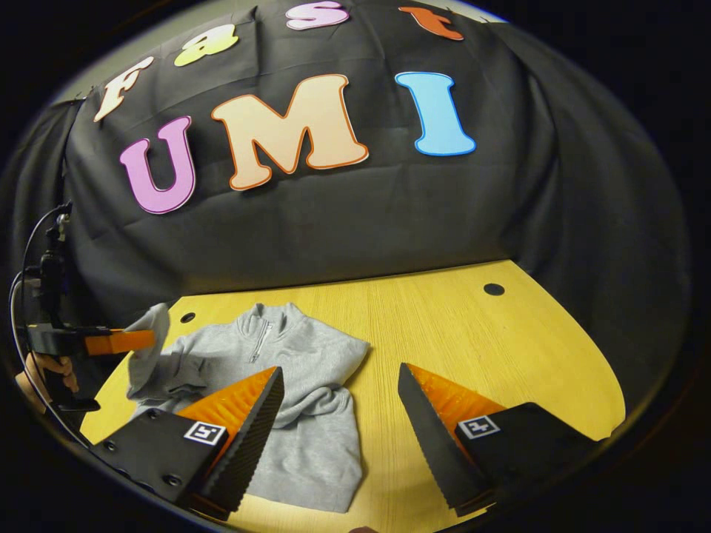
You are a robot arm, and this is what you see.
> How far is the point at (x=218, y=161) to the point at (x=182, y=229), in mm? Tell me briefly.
About 261 millimeters.
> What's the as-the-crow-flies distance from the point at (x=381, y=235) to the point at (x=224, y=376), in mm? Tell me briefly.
It comes to 527 millimeters.
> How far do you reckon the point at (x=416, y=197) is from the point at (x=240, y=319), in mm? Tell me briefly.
Somewhere around 565 millimeters.
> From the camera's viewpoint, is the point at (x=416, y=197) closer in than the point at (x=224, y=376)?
No
